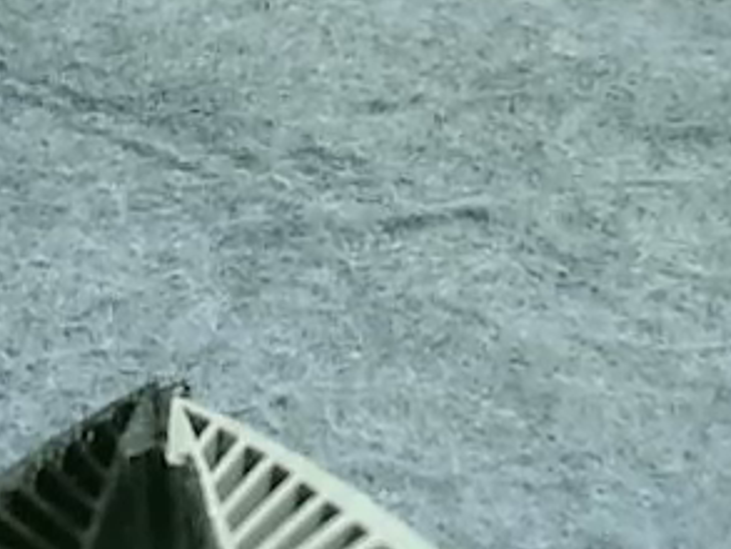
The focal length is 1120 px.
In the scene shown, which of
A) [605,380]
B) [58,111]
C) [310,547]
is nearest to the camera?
[310,547]

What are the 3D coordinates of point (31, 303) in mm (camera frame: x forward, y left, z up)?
(210, 64, -6)

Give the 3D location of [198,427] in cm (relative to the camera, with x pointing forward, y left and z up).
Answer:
(12.6, 1.9, -1.7)

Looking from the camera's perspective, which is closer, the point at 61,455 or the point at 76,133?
the point at 61,455

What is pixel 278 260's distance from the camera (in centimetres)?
21.5

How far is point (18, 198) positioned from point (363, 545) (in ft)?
0.464

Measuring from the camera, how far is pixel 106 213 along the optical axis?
0.218 m

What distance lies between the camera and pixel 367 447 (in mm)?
201

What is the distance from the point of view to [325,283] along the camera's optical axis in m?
0.213

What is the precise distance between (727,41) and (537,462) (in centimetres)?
9.9

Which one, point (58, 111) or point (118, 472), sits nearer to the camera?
point (118, 472)

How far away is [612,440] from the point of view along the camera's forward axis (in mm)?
202

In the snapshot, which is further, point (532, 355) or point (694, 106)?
point (694, 106)

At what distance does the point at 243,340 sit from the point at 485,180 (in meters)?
0.057

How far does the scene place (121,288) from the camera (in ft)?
0.694

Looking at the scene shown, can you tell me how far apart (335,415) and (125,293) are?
0.046 m

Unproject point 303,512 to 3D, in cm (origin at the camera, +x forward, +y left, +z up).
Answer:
(10.6, 0.6, -2.2)

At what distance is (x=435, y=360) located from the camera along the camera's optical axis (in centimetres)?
20.7

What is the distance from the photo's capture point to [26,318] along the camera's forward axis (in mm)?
208

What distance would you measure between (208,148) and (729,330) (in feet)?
0.338

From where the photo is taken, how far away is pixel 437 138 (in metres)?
0.227

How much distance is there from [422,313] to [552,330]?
2.3 cm

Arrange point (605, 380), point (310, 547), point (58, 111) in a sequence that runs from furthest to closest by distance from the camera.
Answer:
point (58, 111) → point (605, 380) → point (310, 547)
